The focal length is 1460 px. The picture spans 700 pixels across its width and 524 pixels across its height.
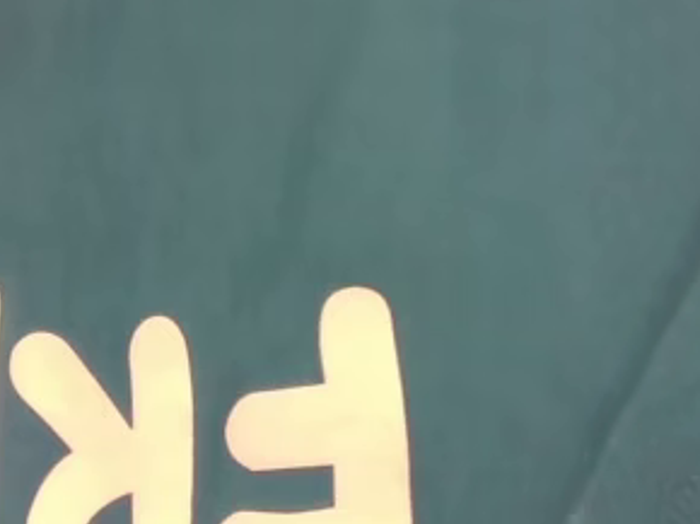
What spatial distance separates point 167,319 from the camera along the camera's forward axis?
254mm

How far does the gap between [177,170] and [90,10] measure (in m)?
0.036

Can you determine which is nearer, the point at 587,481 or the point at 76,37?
the point at 587,481

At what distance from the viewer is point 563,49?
0.237 meters

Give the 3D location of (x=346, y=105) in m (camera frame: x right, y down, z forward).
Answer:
(-0.001, -0.027, 0.248)

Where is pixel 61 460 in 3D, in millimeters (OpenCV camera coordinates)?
(-51, 35, 257)

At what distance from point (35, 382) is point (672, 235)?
114 mm

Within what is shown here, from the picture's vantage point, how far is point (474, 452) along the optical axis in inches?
9.17

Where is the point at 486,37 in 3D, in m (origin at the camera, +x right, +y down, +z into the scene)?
(0.022, -0.037, 0.242)

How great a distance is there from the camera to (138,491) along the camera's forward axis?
0.824 ft

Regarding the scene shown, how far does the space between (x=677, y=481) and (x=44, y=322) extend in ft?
0.372

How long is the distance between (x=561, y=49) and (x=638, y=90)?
0.014m

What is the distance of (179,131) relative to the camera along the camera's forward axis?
258 mm

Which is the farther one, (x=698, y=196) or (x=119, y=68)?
(x=119, y=68)

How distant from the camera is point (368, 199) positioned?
0.803ft

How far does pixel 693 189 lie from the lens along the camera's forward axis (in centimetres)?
22.7

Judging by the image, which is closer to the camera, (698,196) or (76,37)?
(698,196)

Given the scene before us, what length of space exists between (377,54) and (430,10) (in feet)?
0.037

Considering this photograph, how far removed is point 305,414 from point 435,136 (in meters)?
0.051

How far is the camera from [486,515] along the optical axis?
0.757 feet

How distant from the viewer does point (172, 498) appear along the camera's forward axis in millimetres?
249
